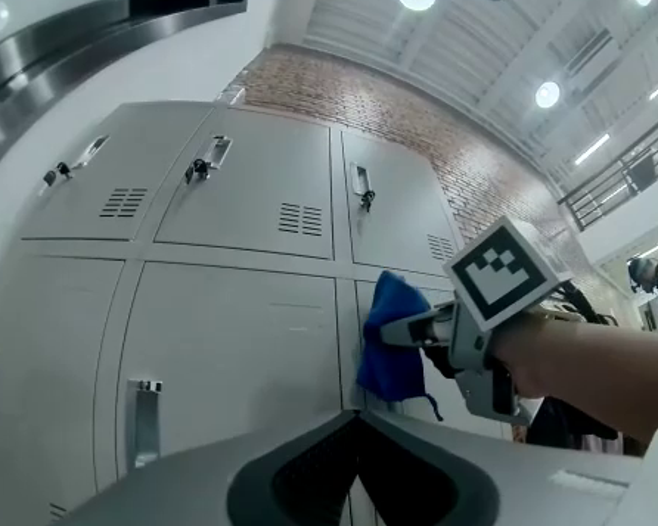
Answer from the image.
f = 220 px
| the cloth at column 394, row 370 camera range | 21.8cm. |
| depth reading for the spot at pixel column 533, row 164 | 363.1cm. |
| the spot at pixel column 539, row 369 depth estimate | 10.6cm. |
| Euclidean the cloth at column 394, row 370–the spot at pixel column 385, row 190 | 39.7cm. |
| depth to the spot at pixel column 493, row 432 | 23.9cm. |
